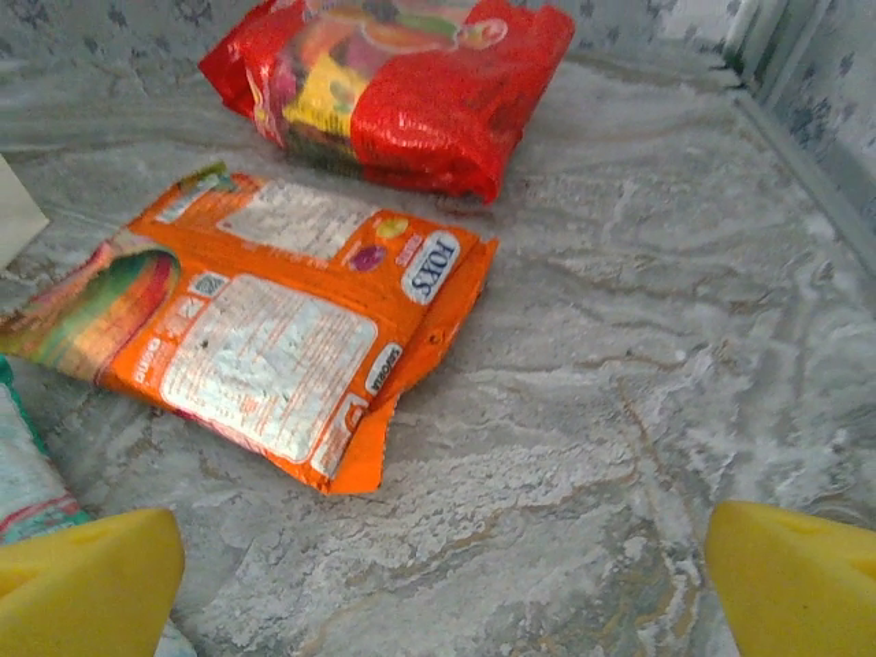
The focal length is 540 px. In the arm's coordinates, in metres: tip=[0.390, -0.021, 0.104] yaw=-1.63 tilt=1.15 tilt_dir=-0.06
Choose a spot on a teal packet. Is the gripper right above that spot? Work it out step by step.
Teal packet: at (37, 505)
Where the gripper would land: (443, 635)
Error right in the picture ≈ -0.120 m
Error up in the picture ≈ 0.029 m
Picture right, in the arm's axes = (cos(yaw), sin(yaw)) = (cos(-1.63), sin(-1.63)) = (-0.059, -0.998)
Picture up, in the arm's axes = (-sin(yaw), cos(yaw)) = (0.998, -0.059)
Move = error right × picture right + error up × picture up = -0.120 × (-0.059, -0.998) + 0.029 × (0.998, -0.059) = (0.036, 0.118) m
Target = tip + move = (0.390, -0.021) + (0.036, 0.118) = (0.426, 0.097) m
Length of the move = √(0.036² + 0.118²) = 0.123 m
Lined up (within 0.02 m)? 0.123 ≥ 0.02, so no
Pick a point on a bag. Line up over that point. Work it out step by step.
Bag: at (412, 95)
Where the gripper would land: (443, 635)
Error right in the picture ≈ -0.011 m
Error up in the picture ≈ 0.211 m
Picture right, in the arm's axes = (cos(yaw), sin(yaw)) = (cos(-1.63), sin(-1.63)) = (-0.059, -0.998)
Picture up, in the arm's axes = (-sin(yaw), cos(yaw)) = (0.998, -0.059)
Move = error right × picture right + error up × picture up = -0.011 × (-0.059, -0.998) + 0.211 × (0.998, -0.059) = (0.211, -0.001) m
Target = tip + move = (0.390, -0.021) + (0.211, -0.001) = (0.601, -0.022) m
Length of the move = √(0.211² + (-0.001)²) = 0.211 m
Already lined up (within 0.02 m)? 0.211 ≥ 0.02, so no
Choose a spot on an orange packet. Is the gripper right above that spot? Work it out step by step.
Orange packet: at (271, 311)
Where the gripper would land: (443, 635)
Error right in the picture ≈ -0.063 m
Error up in the picture ≈ 0.101 m
Picture right, in the arm's axes = (cos(yaw), sin(yaw)) = (cos(-1.63), sin(-1.63)) = (-0.059, -0.998)
Picture up, in the arm's axes = (-sin(yaw), cos(yaw)) = (0.998, -0.059)
Move = error right × picture right + error up × picture up = -0.063 × (-0.059, -0.998) + 0.101 × (0.998, -0.059) = (0.105, 0.057) m
Target = tip + move = (0.390, -0.021) + (0.105, 0.057) = (0.495, 0.036) m
Length of the move = √(0.105² + 0.057²) = 0.119 m
Lined up (within 0.02 m)? 0.119 ≥ 0.02, so no
